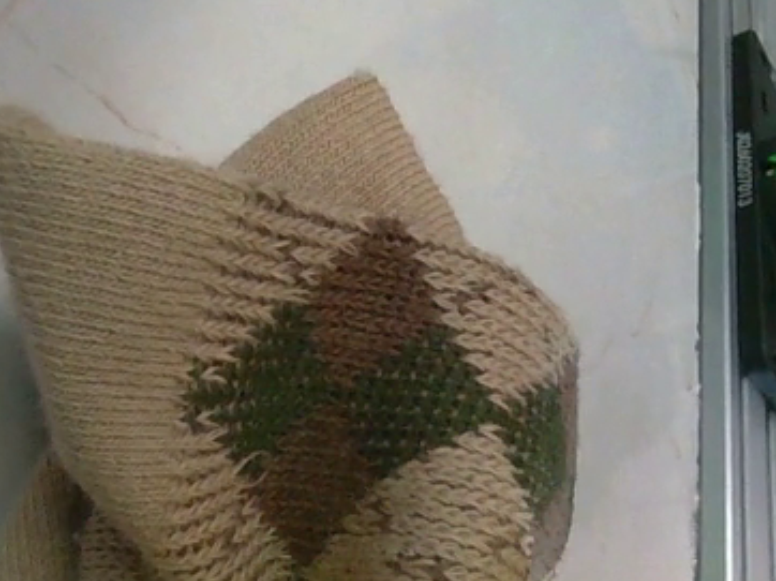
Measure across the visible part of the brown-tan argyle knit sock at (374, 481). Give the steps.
Physical size: about 5.2 cm
Edges: (54, 446), (568, 503)
Size in the image = sqrt((568 - 54)^2 + (503 - 446)^2) = 517 px
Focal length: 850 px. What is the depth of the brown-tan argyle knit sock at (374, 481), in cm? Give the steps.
Distance = focal length * physical size / size in the image = 850 * 5.2 / 517 = 8.5 cm
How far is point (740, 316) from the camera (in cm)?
32.4
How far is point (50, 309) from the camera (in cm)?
7.3
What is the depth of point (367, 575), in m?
0.076
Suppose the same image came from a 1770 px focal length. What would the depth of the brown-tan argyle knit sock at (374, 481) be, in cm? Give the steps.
Distance = focal length * physical size / size in the image = 1770 * 5.2 / 517 = 17.8 cm
